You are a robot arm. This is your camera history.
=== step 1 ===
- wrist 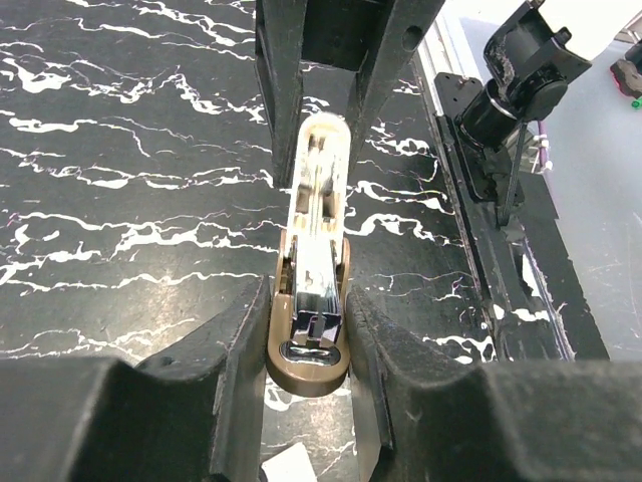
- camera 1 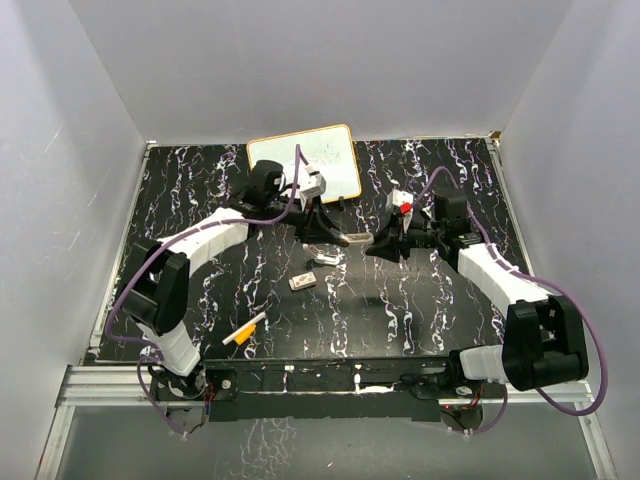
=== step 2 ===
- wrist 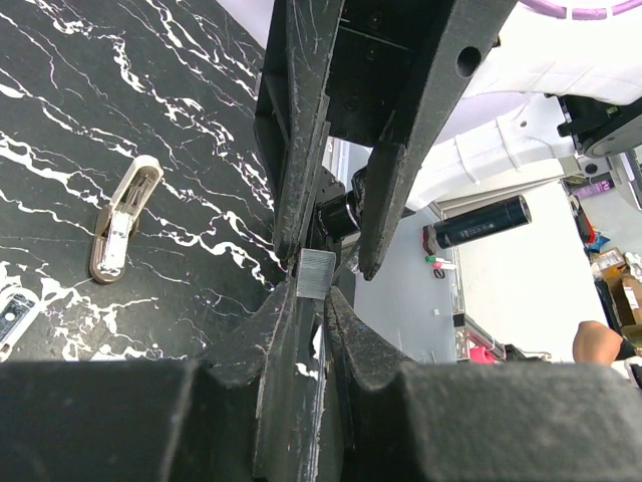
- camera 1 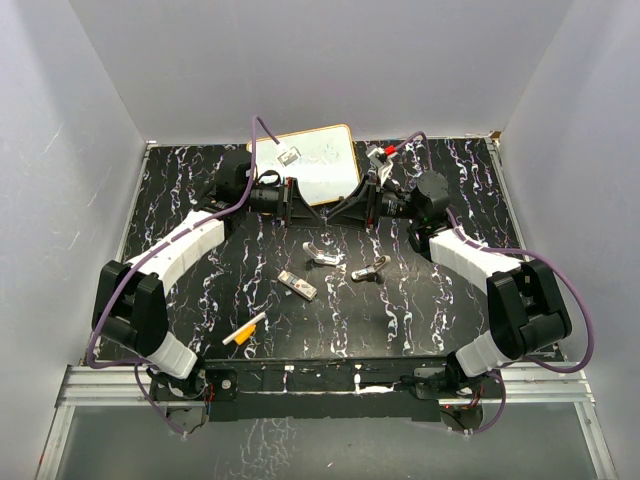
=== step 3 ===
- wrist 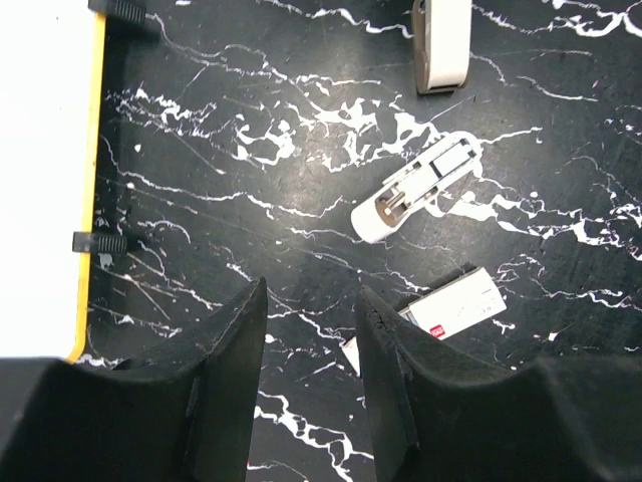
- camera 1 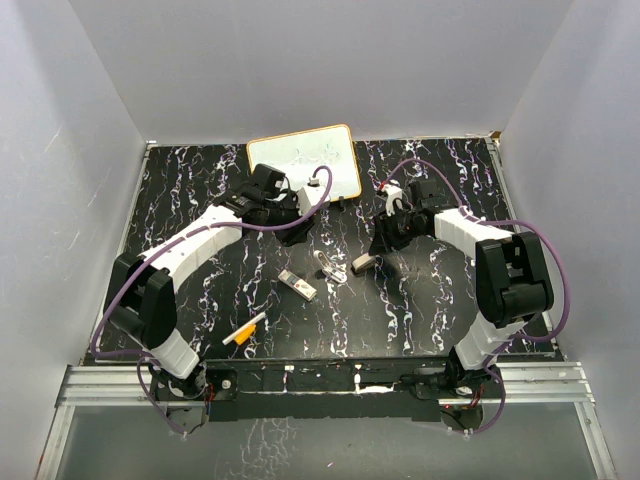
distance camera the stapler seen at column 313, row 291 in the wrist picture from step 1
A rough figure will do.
approximately 13 centimetres
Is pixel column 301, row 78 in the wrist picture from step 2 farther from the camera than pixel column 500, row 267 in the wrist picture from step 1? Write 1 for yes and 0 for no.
0
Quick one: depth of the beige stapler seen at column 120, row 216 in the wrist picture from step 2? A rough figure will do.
approximately 34 centimetres
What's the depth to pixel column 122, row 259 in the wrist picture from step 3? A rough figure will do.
approximately 28 centimetres
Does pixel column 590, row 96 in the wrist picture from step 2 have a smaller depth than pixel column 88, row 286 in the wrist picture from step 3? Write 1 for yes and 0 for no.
0
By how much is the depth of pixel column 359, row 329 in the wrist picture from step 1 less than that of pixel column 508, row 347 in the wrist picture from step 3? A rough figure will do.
17 centimetres
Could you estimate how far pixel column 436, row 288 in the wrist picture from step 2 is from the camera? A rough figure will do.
approximately 88 centimetres
